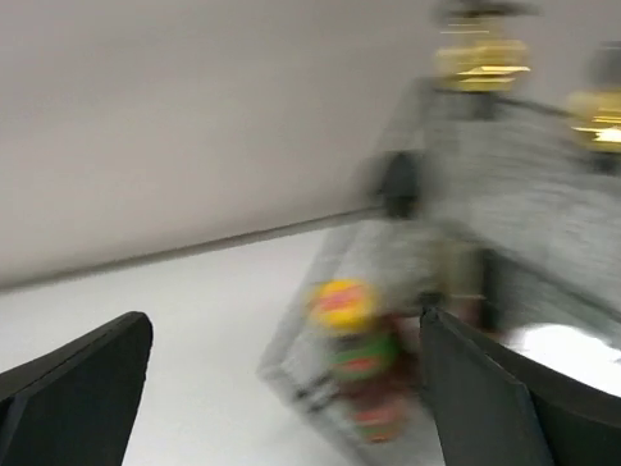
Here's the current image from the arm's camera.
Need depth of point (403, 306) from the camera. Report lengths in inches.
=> 12 inches.
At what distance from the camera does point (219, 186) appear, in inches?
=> 24 inches.
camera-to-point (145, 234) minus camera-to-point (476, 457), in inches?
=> 22 inches.
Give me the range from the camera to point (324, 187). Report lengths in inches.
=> 24 inches.
